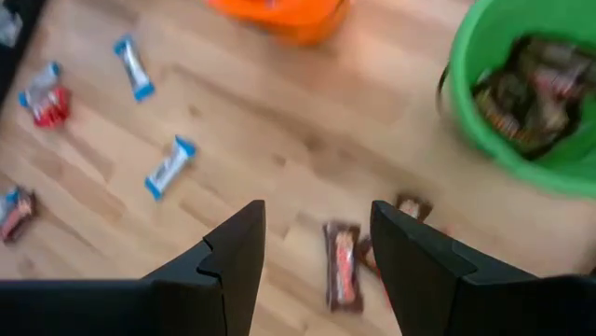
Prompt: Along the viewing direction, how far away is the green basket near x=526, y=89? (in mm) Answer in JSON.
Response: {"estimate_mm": 274}

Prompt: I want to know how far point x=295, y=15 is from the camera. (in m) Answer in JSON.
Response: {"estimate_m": 0.265}

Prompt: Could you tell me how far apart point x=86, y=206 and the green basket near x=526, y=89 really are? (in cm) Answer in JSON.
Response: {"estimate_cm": 59.0}

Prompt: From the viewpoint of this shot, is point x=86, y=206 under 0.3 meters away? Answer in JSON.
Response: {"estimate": false}

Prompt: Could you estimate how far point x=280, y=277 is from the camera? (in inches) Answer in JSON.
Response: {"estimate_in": 14.7}

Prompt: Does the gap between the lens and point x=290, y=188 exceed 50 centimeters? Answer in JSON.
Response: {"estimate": false}

